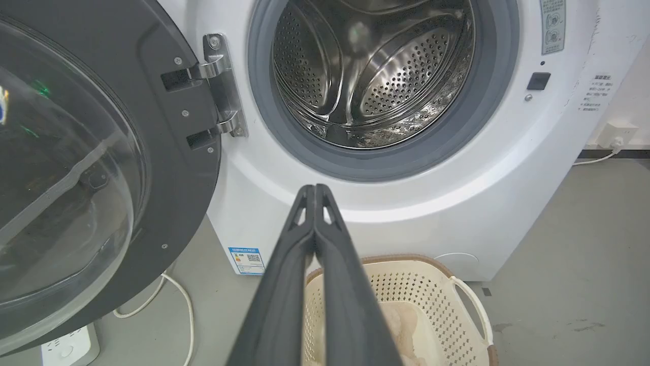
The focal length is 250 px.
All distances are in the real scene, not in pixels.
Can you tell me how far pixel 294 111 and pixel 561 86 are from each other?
37.9cm

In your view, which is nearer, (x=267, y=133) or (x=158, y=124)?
(x=158, y=124)

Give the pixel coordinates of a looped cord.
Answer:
(186, 297)

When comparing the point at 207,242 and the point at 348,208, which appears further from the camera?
the point at 207,242

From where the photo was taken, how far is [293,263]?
69 millimetres

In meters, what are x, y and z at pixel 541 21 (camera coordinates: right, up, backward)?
(0.254, 0.177, -0.262)

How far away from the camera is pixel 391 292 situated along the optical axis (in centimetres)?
53.6

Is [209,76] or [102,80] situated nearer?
[102,80]

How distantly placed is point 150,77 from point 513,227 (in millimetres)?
594

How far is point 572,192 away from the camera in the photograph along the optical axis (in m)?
0.790

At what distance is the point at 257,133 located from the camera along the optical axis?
1.264 feet

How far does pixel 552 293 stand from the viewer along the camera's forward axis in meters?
0.550

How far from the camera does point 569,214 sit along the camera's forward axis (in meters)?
0.722

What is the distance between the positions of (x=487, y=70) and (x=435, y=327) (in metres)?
0.481

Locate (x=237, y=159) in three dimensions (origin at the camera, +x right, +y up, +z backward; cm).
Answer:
(-13.1, 2.8, -40.4)

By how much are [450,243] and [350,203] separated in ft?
0.708

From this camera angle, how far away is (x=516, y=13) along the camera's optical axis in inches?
10.23

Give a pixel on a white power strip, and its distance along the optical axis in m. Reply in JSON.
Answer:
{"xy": [66, 347], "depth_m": 0.494}

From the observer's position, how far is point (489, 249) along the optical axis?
48.1 cm
